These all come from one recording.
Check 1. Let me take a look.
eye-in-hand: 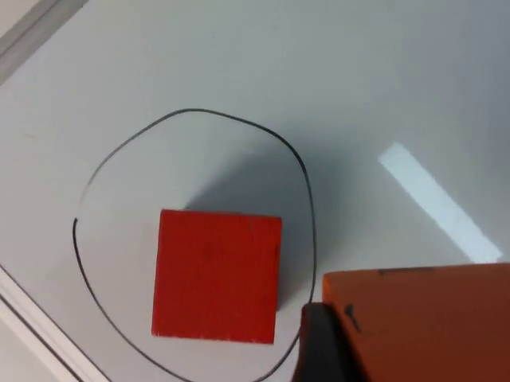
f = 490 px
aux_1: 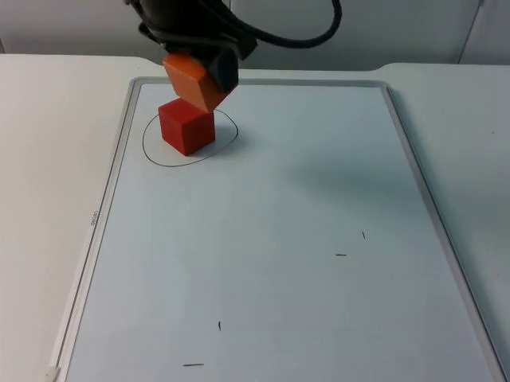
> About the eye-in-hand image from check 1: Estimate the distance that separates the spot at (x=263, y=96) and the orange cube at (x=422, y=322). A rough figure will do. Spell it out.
seventeen centimetres
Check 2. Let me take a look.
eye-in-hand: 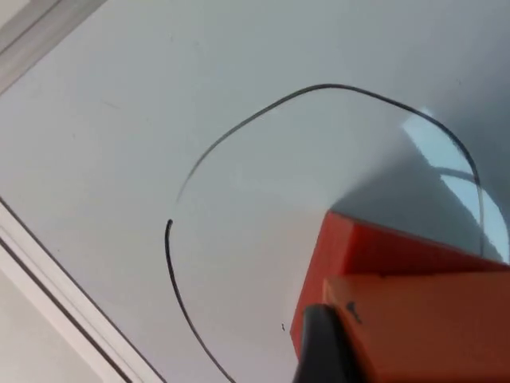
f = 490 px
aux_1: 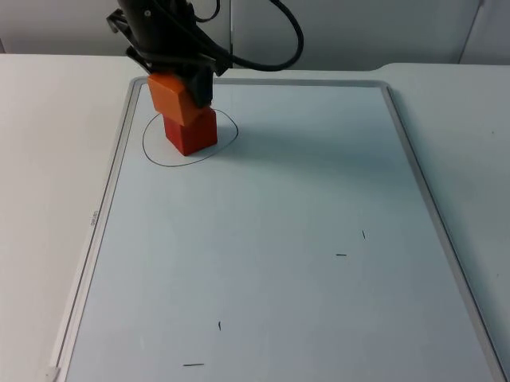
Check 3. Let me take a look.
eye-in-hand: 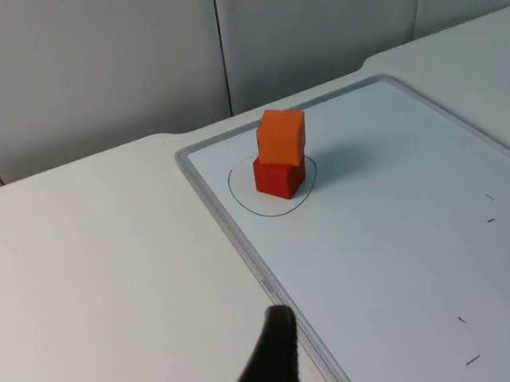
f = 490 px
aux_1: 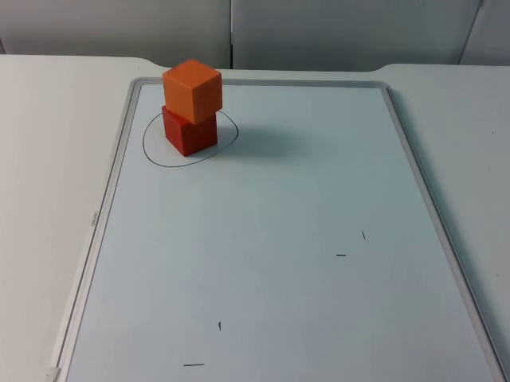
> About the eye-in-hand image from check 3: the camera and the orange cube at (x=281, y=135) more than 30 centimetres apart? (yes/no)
yes
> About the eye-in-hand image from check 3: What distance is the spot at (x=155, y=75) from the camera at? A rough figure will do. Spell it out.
seventy-eight centimetres
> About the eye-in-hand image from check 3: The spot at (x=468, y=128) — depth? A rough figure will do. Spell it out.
seventy centimetres
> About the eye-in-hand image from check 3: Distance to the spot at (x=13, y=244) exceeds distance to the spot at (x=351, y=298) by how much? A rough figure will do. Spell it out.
twelve centimetres
